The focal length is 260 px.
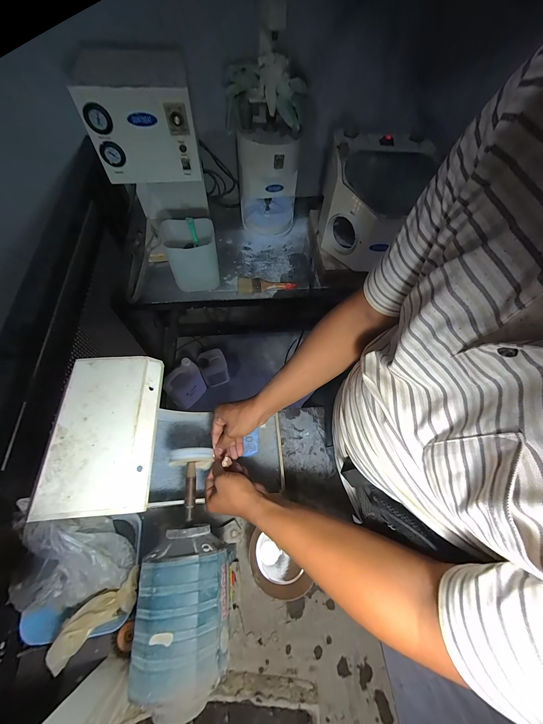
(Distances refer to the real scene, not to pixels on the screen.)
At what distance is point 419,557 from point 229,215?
1.170 meters

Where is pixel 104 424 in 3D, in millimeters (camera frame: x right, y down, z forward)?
(-202, 75, 310)

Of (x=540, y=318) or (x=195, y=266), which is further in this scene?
(x=195, y=266)

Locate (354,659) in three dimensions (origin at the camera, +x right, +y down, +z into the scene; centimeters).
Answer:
(14.8, 53.2, 45.8)

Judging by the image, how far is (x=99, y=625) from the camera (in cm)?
42.5

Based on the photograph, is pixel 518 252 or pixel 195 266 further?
pixel 195 266

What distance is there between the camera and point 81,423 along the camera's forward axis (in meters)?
0.308

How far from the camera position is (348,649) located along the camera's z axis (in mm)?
465

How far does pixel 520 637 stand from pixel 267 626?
456 millimetres

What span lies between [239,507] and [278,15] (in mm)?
1072

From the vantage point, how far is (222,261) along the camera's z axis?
36.66 inches

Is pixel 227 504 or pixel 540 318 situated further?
pixel 227 504

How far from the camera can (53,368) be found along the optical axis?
923mm

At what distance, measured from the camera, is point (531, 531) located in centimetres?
17.5

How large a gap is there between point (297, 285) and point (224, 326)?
2.151 ft

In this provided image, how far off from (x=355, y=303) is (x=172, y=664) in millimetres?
547

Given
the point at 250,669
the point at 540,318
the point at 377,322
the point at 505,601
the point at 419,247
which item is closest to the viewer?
the point at 540,318

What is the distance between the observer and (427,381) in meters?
0.274

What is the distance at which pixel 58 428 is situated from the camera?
0.304 meters

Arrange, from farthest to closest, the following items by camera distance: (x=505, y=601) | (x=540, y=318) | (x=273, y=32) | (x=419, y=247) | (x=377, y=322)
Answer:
(x=273, y=32), (x=377, y=322), (x=419, y=247), (x=505, y=601), (x=540, y=318)

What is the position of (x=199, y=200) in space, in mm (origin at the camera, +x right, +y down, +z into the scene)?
(-248, -558, 882)

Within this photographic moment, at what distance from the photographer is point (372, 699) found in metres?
0.440

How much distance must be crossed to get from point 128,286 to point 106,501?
81.9 cm
